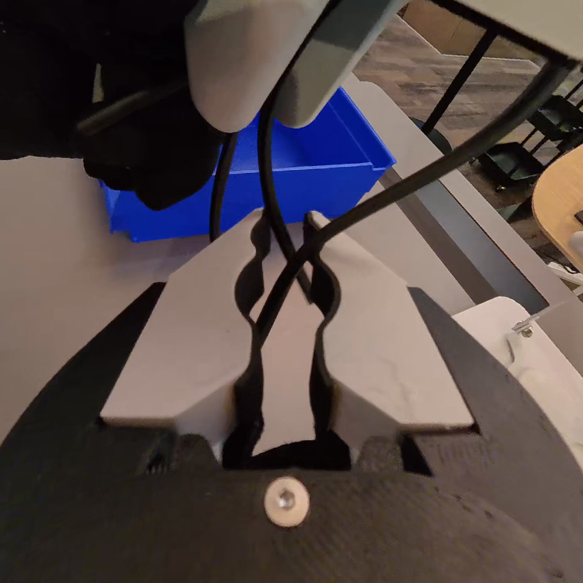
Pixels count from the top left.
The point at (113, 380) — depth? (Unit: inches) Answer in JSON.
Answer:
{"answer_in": 2.8}
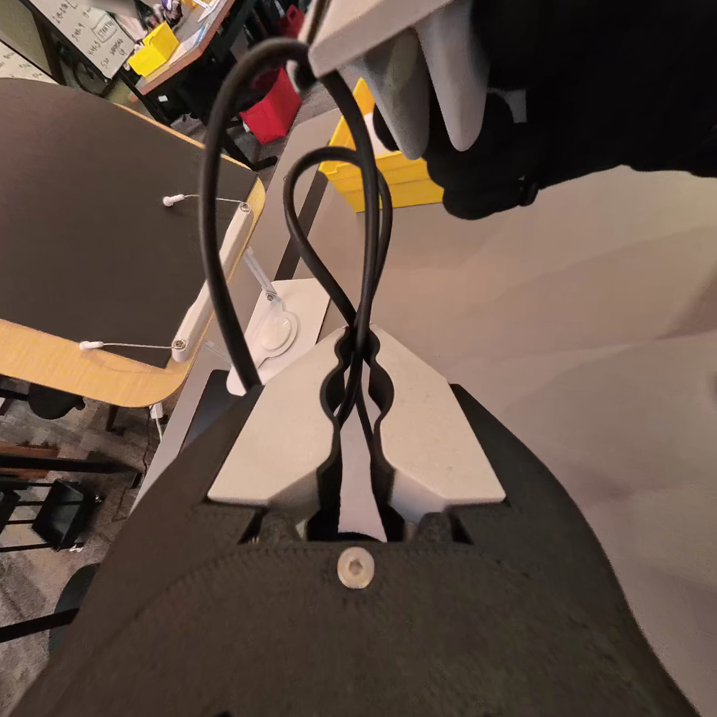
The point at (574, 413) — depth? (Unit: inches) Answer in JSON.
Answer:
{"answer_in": 11.6}
